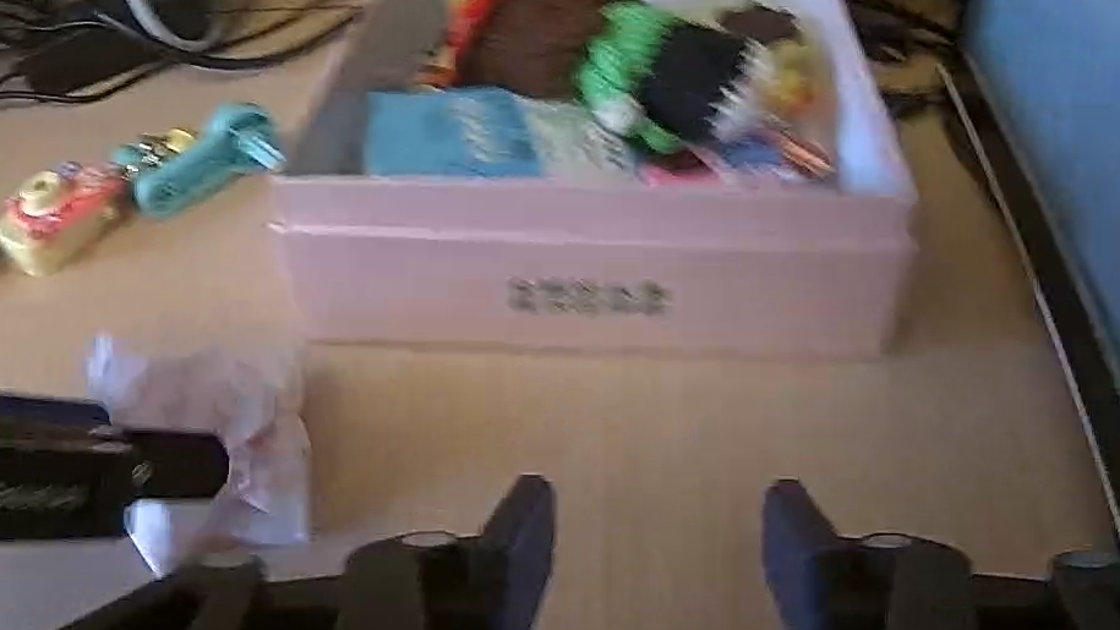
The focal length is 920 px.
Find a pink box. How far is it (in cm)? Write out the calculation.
Pixel: (556, 266)
Edges: (302, 133), (901, 154)
Span in pixels = √((901 - 302)² + (154 - 133)²) = 599 px
Physical span ≈ 20.9 cm
Depth = focal length × physical span / span in pixels = 920 × 20.9 / 599 = 32.1 cm
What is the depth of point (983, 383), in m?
0.32
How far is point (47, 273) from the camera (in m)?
0.34
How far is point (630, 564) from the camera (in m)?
0.27
